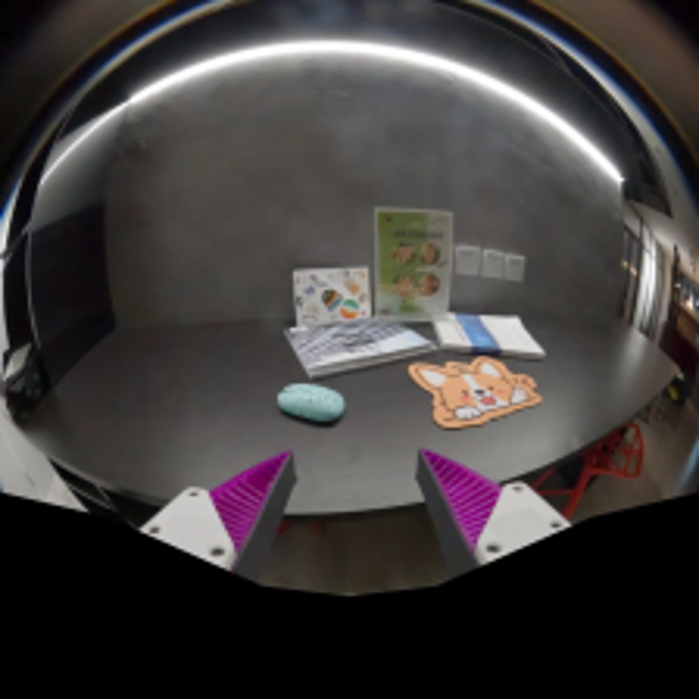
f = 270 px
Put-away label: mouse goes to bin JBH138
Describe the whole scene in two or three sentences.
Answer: A dark table with a curved edge stands against a grey wall, lit by a bright strip of light above. On it are a pale teal computer mouse, an orange mat shaped like a cartoon dog, some flat papers or booklets, and two upright printed cards or boards. White switch plates are on the wall behind, and something red is visible beyond the table at the lower right.
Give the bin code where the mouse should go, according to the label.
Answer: The mouse should go to bin JBH138.
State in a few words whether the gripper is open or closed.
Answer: The gripper is open.
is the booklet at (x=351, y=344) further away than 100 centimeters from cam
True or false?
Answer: false
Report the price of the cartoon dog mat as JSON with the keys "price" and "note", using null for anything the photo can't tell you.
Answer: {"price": null, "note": "The photo doesn't show what the mat cost."}
